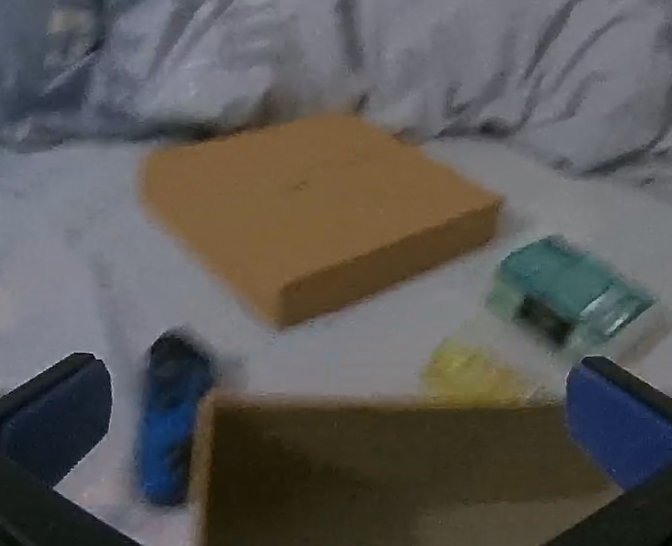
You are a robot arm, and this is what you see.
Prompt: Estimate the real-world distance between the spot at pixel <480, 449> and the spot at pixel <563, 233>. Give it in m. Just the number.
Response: 0.436

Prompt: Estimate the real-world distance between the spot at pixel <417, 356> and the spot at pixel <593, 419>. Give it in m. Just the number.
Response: 0.486

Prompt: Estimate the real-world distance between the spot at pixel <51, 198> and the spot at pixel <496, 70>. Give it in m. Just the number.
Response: 0.608

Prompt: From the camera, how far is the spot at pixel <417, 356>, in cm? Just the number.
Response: 61.5

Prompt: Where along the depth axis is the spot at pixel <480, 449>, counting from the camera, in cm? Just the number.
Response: 43.5

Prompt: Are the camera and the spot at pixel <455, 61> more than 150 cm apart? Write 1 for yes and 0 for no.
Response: 0

